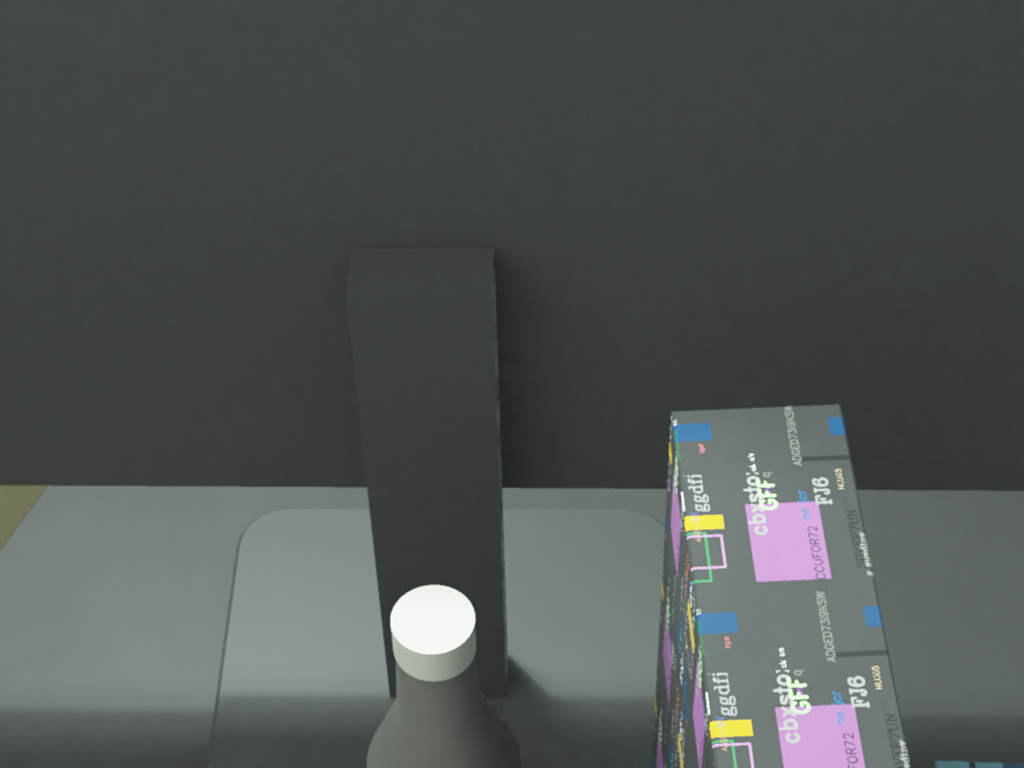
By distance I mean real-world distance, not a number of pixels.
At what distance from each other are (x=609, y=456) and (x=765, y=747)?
28.8 cm

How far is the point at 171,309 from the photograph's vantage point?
843 mm

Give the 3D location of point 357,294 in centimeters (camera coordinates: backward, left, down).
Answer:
(-79.7, 5.8, -3.4)

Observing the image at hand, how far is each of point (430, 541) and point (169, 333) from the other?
0.15m

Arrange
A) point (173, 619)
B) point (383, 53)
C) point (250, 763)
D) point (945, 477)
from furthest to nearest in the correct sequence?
1. point (173, 619)
2. point (250, 763)
3. point (945, 477)
4. point (383, 53)

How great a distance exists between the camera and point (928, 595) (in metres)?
1.04

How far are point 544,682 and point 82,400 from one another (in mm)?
263

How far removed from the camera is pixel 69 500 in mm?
1094

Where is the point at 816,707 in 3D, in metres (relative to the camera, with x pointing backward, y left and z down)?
(-0.637, -0.092, 0.097)

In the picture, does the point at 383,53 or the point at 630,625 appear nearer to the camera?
the point at 383,53

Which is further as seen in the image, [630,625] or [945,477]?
[630,625]

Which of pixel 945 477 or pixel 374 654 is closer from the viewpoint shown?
pixel 945 477

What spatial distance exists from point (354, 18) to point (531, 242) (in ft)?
0.40

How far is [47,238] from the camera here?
815 millimetres

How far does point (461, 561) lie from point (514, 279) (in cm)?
15.1

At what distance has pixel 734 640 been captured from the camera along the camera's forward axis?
2.147ft

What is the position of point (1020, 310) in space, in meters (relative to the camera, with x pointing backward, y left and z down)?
(-0.833, -0.200, -0.029)

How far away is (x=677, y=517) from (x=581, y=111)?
154 mm

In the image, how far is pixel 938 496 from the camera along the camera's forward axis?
1.08 meters

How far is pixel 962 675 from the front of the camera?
3.318 feet

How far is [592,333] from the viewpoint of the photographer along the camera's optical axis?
0.85 meters

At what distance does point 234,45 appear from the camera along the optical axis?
0.74 meters

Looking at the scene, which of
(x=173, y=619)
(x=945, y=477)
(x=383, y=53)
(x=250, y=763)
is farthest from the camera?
(x=173, y=619)
